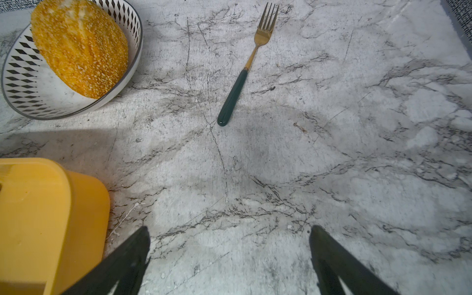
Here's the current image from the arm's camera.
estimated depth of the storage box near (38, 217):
20.5 cm
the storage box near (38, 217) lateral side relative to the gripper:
Left
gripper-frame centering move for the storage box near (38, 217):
Left by 23.9 cm; down by 8.1 cm
